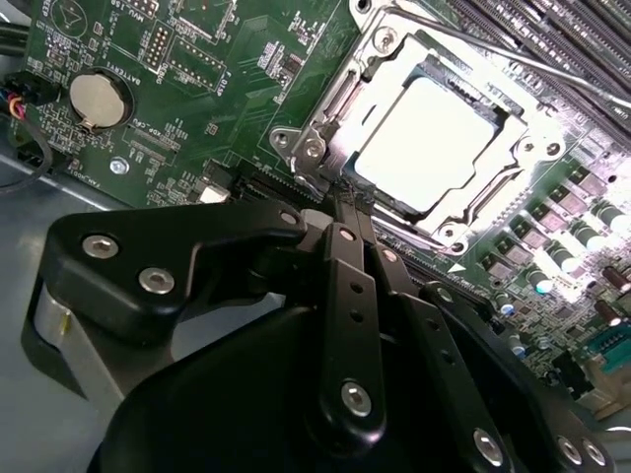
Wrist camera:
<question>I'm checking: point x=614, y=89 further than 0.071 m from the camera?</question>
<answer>Yes</answer>
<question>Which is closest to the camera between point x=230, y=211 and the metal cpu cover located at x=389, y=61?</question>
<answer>Point x=230, y=211, I think.</answer>
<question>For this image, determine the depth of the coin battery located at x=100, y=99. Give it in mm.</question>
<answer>Maybe 144 mm.</answer>
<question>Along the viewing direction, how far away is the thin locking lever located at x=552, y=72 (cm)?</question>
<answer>Somewhere near 14.0 cm.</answer>
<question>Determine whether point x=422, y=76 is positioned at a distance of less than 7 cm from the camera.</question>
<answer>No</answer>
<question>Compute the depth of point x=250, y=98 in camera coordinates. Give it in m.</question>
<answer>Close to 0.149 m.</answer>
